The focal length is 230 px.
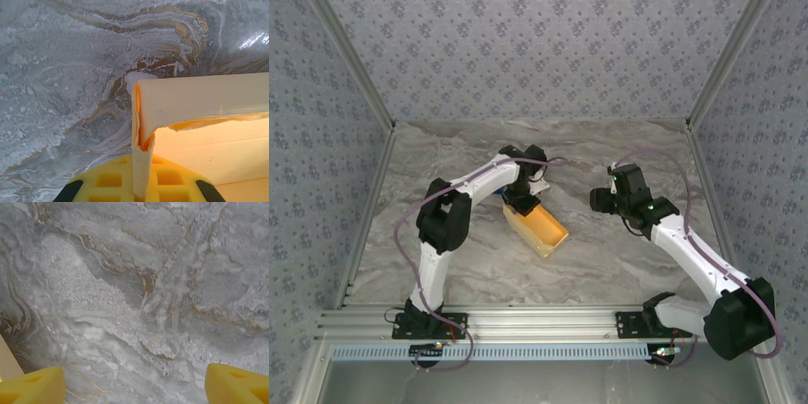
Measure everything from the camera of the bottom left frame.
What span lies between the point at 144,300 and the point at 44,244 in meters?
0.16

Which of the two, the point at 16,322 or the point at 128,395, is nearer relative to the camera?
the point at 128,395

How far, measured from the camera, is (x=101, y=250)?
0.29 metres

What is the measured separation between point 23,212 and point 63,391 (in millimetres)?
311

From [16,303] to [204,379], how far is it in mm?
239

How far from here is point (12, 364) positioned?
233 millimetres

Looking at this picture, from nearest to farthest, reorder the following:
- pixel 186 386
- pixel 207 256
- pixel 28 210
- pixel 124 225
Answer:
pixel 186 386
pixel 207 256
pixel 124 225
pixel 28 210

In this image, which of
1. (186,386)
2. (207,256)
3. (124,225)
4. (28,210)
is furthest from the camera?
(28,210)

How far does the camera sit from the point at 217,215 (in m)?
0.28

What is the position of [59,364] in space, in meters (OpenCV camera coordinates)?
(-0.085, 0.069, 0.263)

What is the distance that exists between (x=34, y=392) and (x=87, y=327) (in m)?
0.20

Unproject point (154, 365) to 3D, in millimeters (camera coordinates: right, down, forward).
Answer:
(21, 65, 247)

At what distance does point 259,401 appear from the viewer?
6.5 cm

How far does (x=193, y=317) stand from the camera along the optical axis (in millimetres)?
252

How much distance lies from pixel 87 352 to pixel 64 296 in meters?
0.07

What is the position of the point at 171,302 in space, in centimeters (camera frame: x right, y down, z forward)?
(4.1, -0.1, 26.0)

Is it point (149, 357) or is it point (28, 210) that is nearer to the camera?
point (149, 357)

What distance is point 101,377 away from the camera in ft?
0.83

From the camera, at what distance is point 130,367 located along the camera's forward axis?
250 mm

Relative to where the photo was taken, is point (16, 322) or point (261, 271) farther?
point (16, 322)

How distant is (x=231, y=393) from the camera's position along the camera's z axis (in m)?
0.07

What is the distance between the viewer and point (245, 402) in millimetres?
65

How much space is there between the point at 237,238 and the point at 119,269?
14.4cm
